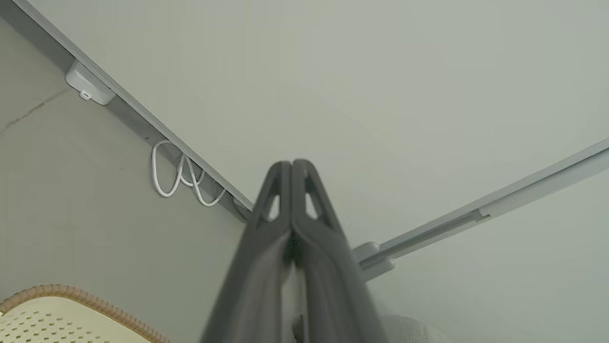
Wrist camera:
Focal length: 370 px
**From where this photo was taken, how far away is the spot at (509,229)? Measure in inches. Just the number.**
35.0

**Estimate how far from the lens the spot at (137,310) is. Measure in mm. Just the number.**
612

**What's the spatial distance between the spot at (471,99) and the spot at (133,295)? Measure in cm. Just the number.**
69.3

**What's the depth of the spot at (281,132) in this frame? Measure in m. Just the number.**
0.754

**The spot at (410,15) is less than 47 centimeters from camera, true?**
no

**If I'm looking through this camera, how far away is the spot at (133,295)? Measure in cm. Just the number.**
61.8

